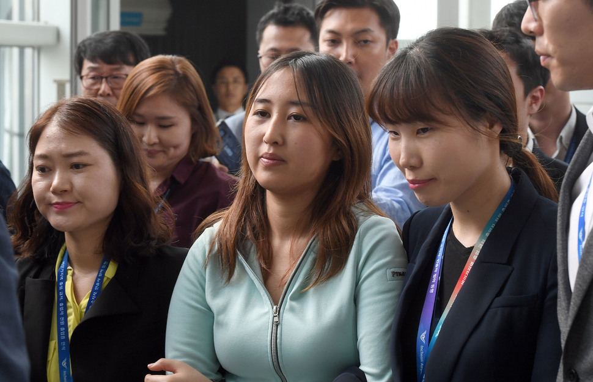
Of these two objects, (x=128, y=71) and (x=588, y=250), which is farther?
(x=128, y=71)

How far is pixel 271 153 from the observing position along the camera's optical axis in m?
1.67

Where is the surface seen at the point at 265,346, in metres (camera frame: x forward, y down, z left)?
(1.59, 0.41, 0.08)

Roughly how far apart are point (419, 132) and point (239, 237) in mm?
632

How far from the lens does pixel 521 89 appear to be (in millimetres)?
2221

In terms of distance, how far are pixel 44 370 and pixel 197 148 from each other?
1.22 m

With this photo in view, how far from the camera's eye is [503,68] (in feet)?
4.86

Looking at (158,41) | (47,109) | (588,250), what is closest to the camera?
(588,250)

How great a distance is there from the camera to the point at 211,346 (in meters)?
1.72

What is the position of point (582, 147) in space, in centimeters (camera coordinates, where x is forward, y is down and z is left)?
(133, -9, -63)

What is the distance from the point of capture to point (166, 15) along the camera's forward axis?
4523mm

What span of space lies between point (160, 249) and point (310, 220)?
0.54 metres

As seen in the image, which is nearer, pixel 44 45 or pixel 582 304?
pixel 582 304

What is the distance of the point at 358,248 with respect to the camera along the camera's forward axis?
5.40ft

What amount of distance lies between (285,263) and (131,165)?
24.8 inches

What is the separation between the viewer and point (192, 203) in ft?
8.33

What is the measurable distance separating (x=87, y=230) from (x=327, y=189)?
0.77 metres

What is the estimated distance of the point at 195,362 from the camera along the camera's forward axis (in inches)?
66.0

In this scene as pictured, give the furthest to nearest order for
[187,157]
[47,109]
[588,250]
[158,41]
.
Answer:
[158,41], [187,157], [47,109], [588,250]

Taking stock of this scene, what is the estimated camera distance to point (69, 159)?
1834mm

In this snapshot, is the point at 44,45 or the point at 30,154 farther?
the point at 44,45

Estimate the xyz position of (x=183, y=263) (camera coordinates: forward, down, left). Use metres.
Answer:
(1.94, 0.23, 0.36)

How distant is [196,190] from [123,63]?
1.09 metres
